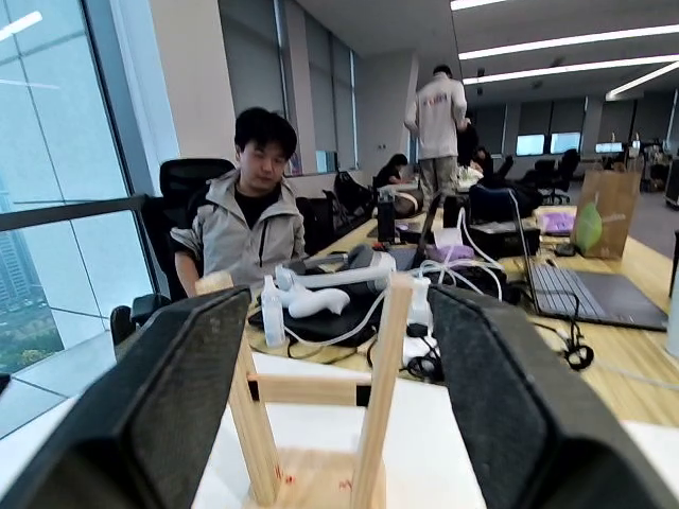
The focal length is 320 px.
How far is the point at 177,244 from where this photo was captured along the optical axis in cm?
111.1

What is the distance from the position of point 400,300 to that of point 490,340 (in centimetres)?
10.5

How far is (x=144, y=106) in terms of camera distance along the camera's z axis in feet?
4.791

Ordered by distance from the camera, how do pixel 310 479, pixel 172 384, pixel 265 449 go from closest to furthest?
1. pixel 172 384
2. pixel 265 449
3. pixel 310 479

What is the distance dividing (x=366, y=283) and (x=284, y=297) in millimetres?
188

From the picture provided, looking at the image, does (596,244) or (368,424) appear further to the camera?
(596,244)

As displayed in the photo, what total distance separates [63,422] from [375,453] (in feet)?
0.684

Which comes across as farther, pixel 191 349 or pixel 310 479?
pixel 310 479

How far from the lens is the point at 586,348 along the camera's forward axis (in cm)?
51.2

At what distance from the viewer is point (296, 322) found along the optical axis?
0.668 m

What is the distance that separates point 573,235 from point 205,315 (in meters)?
1.425

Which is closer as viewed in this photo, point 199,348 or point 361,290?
point 199,348

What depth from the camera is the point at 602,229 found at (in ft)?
3.446

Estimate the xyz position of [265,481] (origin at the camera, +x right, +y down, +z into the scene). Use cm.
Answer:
(-6.5, 18.5, 28.7)

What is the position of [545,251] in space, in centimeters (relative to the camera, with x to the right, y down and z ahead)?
(73.9, -7.9, 115.8)

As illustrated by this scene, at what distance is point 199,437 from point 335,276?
64.5 centimetres

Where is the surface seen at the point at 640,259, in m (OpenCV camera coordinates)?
(0.957, -0.046, 1.022)

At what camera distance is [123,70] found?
142.1 centimetres

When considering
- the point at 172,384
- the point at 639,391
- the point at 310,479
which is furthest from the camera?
the point at 639,391

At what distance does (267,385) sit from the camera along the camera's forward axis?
0.234 m

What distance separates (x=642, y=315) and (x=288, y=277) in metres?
0.754

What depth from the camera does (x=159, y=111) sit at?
145.2 cm

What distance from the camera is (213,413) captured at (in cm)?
7.7
